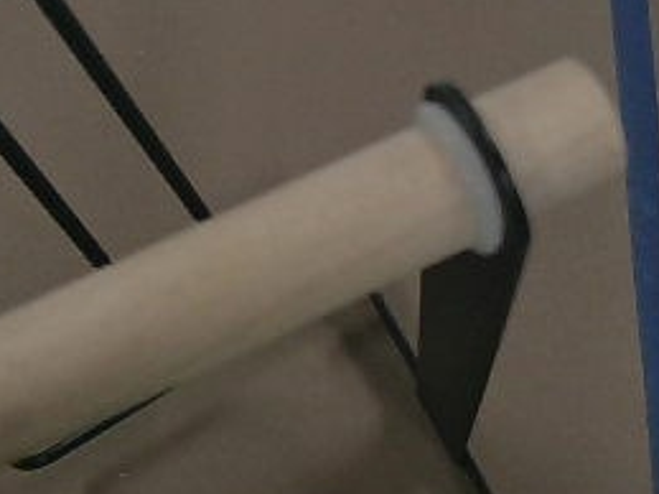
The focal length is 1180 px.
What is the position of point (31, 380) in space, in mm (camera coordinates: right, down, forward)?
(-29, 13, 115)

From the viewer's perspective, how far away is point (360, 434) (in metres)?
0.29

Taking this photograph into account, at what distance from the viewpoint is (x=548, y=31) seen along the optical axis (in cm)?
32.3

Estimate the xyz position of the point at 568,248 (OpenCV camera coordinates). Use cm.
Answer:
(6.2, 0.0, 30.4)

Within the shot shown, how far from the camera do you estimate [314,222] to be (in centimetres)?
11.9

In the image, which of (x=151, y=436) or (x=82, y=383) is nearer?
(x=82, y=383)

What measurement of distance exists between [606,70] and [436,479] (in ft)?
0.39

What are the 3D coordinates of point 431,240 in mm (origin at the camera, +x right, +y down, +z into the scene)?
(10, -1, 121)

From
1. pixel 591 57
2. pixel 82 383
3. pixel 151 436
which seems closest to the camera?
pixel 82 383

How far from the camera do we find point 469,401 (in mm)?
220

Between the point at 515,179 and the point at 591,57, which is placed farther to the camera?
the point at 591,57

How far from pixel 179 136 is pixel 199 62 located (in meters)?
0.02

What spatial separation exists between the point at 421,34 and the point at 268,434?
11.7cm

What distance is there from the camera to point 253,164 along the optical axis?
1.030ft

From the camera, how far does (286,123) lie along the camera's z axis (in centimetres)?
31.7

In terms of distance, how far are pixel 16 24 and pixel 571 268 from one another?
0.545 feet

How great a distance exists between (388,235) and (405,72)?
8.14 inches

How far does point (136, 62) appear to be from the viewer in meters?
0.33

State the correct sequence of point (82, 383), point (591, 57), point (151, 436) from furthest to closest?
point (591, 57), point (151, 436), point (82, 383)

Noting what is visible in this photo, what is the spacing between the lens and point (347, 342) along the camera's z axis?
0.30 metres

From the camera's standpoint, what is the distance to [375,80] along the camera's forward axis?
32.1 cm

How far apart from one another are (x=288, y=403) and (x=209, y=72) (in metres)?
0.09
